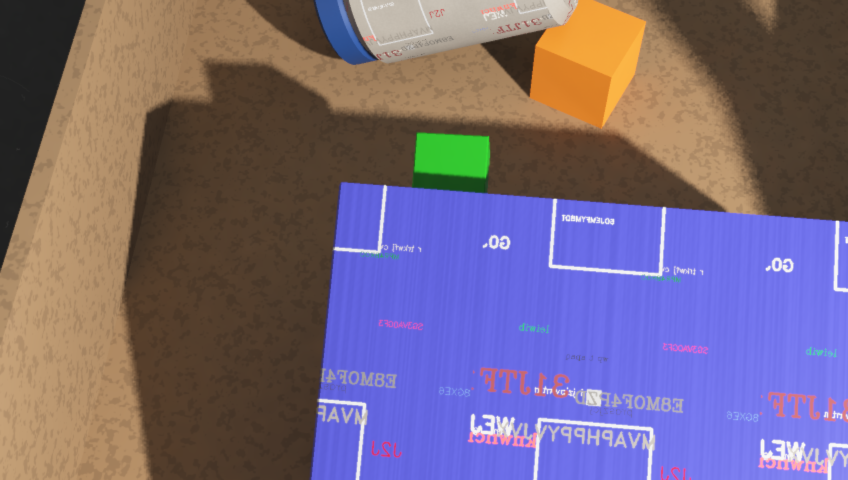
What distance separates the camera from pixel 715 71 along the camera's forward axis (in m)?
0.658

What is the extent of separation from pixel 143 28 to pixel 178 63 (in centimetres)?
6.9

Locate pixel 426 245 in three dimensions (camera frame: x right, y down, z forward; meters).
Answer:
(0.001, 0.002, 0.470)

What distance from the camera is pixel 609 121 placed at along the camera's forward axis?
64.0 cm

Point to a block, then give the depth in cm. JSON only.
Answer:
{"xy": [451, 162], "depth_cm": 50.4}

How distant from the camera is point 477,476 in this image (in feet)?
1.493

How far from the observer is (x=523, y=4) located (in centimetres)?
58.5

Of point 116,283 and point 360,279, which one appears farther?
point 116,283

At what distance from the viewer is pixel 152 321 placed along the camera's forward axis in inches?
22.81

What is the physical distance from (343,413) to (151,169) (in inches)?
8.32

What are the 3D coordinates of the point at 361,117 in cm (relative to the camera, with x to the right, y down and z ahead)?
(-3.1, -6.1, 64.1)

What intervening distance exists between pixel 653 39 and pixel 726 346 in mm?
253

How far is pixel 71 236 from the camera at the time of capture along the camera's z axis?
507mm

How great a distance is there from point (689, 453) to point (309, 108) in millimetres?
281

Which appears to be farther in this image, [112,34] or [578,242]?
[112,34]

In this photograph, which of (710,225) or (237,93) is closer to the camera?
(710,225)

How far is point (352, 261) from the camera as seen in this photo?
0.470 m

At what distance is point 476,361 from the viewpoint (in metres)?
0.462
